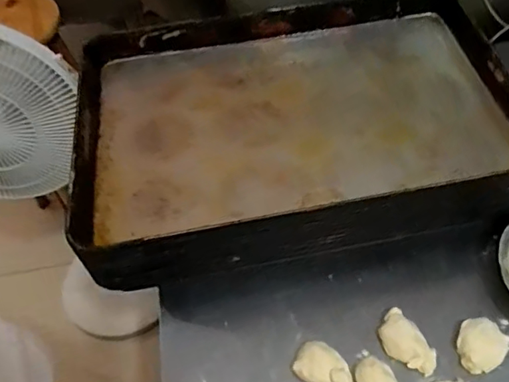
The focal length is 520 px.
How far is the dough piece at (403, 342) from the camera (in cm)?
61.0
